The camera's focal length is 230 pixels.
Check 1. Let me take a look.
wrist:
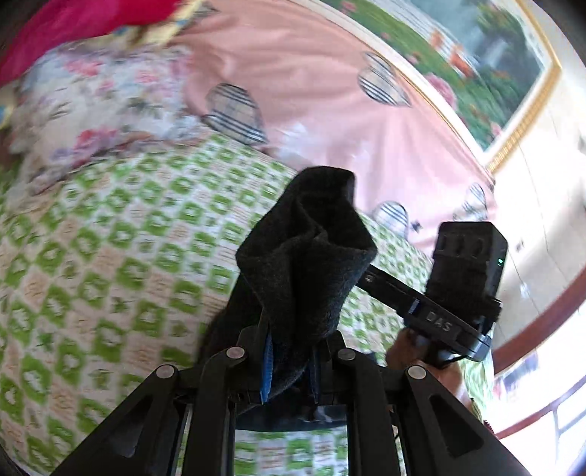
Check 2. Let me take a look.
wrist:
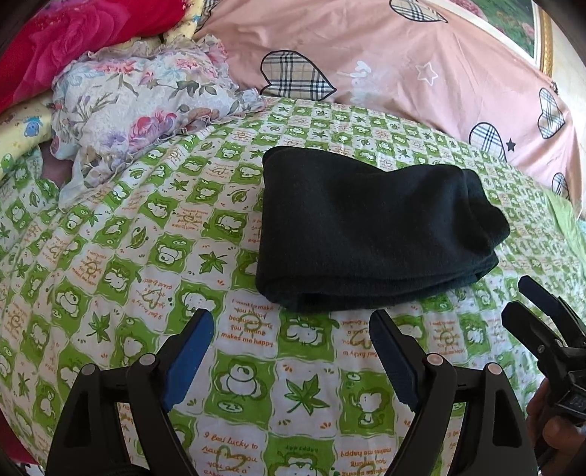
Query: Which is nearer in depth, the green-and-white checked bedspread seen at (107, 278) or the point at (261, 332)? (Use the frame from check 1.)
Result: The point at (261, 332) is closer.
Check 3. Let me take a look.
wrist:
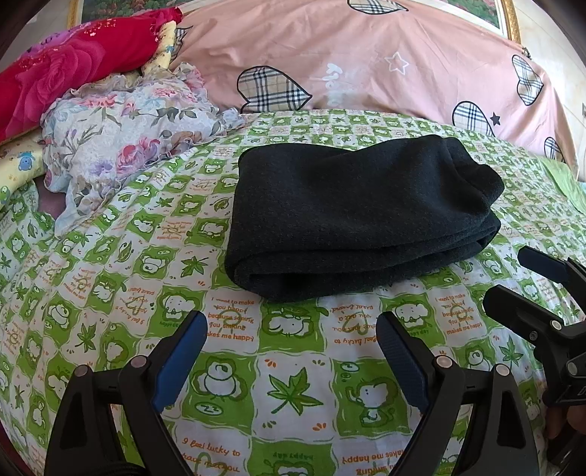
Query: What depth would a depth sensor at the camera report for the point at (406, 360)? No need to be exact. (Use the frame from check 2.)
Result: Estimated at 7 cm.
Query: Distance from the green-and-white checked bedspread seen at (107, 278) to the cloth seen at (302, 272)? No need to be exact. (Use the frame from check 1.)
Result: Estimated: 27 cm.
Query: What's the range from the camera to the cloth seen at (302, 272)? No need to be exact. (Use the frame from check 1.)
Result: The depth is 9 cm.
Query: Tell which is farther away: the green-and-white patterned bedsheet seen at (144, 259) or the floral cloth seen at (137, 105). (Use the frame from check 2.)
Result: The floral cloth, it's more distant.
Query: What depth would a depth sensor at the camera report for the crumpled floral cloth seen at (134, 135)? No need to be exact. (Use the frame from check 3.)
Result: Its depth is about 31 cm.
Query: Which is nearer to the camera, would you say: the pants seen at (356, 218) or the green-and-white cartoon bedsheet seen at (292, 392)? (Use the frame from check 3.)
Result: Going with the green-and-white cartoon bedsheet.
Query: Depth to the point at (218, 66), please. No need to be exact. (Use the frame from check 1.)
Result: Estimated at 44 cm.
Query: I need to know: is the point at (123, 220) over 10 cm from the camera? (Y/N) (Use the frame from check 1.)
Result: Y
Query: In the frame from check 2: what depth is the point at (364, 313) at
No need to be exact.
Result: Around 17 cm.
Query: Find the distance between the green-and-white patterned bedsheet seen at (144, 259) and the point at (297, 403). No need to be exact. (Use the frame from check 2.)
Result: It comes to 17 cm.
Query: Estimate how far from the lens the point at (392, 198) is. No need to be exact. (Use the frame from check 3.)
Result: Close to 15 cm.
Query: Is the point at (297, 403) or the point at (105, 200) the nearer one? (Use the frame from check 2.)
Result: That would be the point at (297, 403).
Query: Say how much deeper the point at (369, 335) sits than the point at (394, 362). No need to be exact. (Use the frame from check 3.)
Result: About 5 cm.
